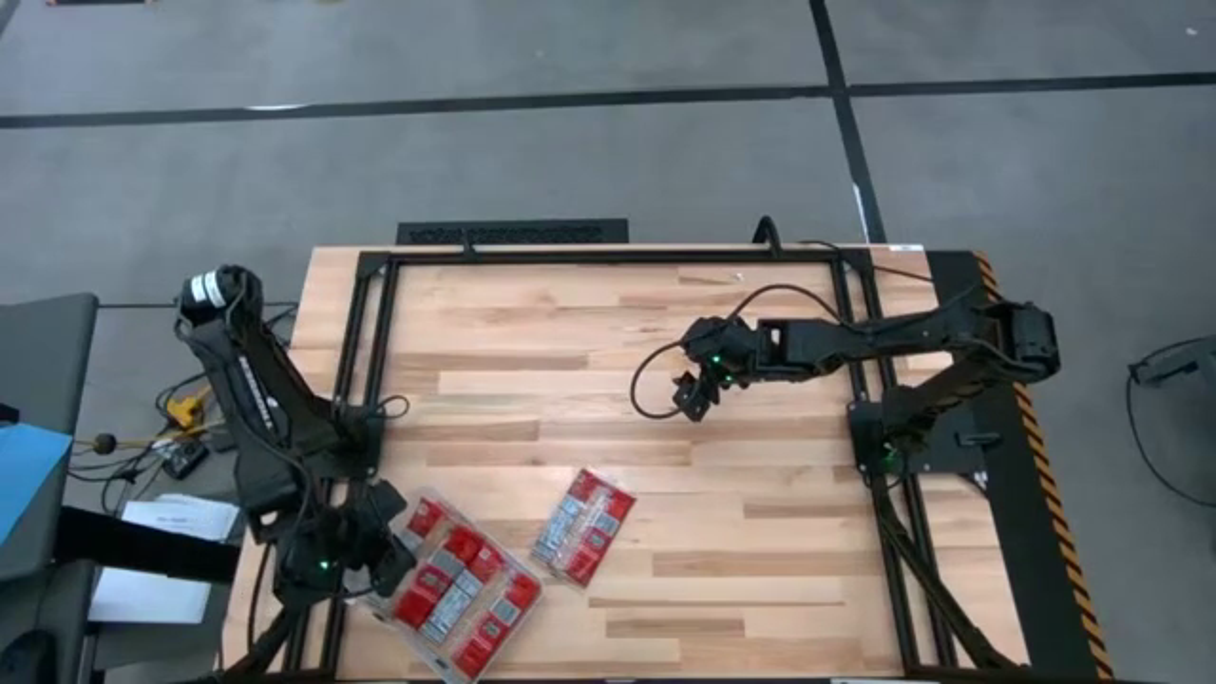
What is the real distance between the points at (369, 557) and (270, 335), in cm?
32.3
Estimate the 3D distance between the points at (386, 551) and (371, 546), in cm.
3.8
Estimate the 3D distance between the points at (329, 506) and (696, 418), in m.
0.51
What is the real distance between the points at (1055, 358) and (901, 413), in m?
0.25
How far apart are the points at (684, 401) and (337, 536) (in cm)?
49.3
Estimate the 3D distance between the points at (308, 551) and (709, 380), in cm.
57.2
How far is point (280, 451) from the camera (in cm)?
69.0
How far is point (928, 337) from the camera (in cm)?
68.5
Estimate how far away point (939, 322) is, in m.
0.69
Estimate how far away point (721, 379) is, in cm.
90.0
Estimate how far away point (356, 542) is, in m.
0.77
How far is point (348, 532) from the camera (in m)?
0.77
